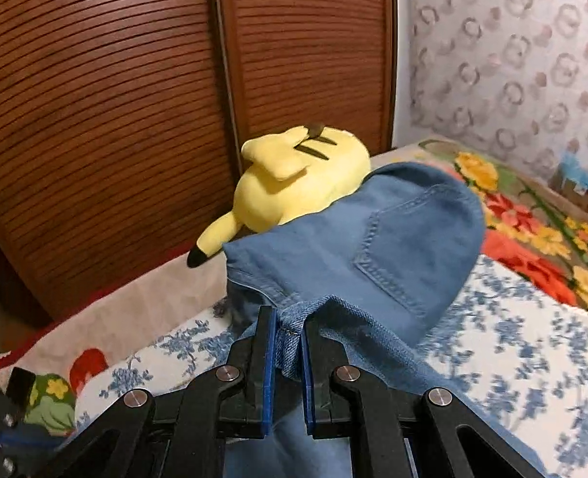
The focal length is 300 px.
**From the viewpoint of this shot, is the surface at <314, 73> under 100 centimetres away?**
Yes

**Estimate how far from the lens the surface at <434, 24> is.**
About 142.8 centimetres

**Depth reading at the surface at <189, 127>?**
About 70.0 centimetres

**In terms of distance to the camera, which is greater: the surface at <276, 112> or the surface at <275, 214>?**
The surface at <276, 112>

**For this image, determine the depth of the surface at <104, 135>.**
About 55.8 centimetres

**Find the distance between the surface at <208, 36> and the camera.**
About 59.8 centimetres

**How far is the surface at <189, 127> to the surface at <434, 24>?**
About 175.1 centimetres

